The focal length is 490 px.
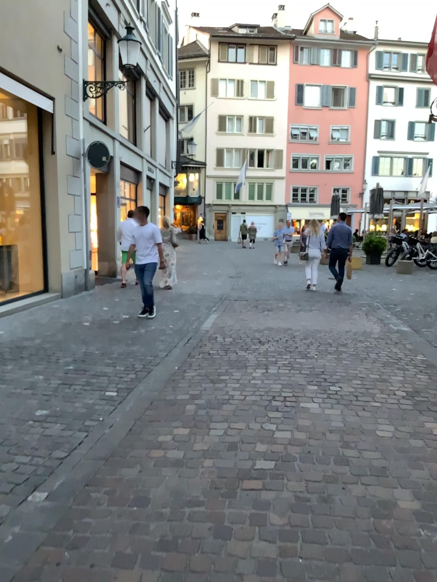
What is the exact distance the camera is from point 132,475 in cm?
269

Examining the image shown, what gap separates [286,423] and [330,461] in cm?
60

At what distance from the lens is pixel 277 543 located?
2.07 m

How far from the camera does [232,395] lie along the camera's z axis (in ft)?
13.0

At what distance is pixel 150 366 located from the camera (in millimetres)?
4832

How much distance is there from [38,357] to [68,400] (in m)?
1.31

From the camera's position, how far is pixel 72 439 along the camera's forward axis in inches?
125

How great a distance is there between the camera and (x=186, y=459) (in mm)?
2857

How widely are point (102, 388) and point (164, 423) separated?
0.94 metres

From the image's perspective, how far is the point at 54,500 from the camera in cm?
246

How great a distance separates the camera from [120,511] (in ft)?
7.65

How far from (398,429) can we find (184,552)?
1831 mm

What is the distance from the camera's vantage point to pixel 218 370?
4688mm

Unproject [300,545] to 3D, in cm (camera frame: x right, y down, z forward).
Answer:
(35, 110, 206)

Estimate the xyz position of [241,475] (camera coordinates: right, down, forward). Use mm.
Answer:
(129, 1037, 2650)

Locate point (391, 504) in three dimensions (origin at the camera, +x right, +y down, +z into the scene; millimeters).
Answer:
(846, 1072, 2371)

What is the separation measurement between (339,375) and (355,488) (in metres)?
2.02
